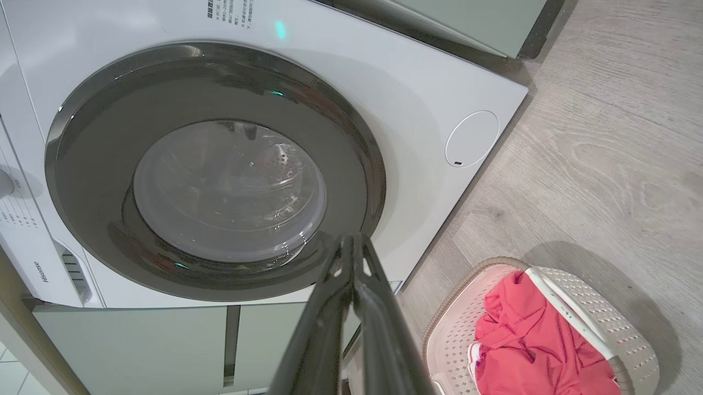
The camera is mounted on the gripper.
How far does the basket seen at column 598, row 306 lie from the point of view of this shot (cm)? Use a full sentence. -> The camera sees the basket seen at column 598, row 306 at a depth of 31.8 centimeters.
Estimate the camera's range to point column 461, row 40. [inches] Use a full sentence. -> The camera sees point column 461, row 40 at a depth of 16.4 inches.
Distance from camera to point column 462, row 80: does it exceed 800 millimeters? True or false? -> False
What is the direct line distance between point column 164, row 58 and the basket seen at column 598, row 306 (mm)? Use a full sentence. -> Taking depth into account, point column 164, row 58 and the basket seen at column 598, row 306 are 577 millimeters apart.
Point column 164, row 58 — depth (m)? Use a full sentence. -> Along the camera's viewing axis, point column 164, row 58 is 0.281 meters out.
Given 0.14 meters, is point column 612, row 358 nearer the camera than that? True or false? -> False
